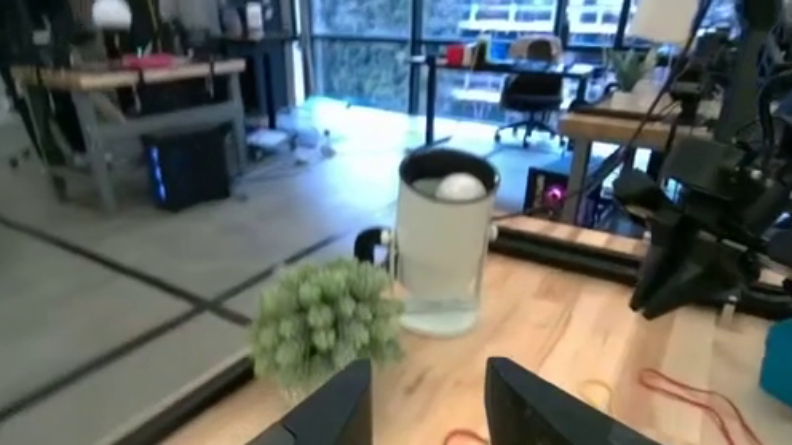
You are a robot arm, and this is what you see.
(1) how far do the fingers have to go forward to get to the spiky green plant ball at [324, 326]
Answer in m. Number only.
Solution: 0.289
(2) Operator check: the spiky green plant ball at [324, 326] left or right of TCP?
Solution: left
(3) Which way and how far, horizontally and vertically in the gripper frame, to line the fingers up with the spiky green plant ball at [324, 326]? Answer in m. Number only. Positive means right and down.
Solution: [-0.061, 0.114]
